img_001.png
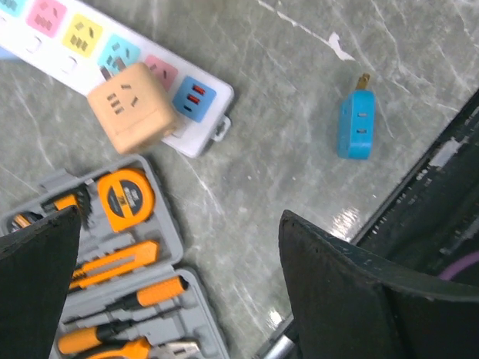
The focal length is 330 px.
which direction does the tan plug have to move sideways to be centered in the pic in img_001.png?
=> right
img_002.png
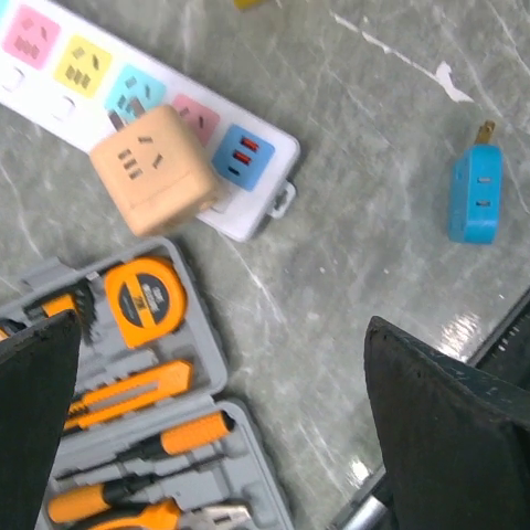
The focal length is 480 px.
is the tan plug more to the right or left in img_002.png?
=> left
